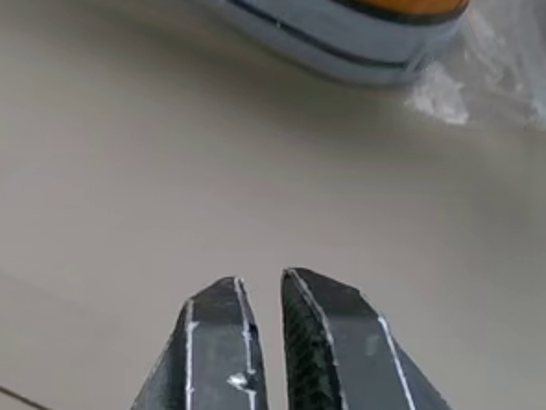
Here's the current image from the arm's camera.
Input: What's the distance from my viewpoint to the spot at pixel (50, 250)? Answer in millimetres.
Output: Approx. 161 mm
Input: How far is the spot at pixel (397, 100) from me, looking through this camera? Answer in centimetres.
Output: Approx. 23.7 cm
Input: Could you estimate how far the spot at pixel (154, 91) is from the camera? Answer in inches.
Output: Approx. 8.1 in
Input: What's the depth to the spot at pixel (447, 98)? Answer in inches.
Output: Approx. 9.3 in
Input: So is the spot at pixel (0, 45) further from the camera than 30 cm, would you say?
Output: No
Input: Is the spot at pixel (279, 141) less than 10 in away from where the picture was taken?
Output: Yes
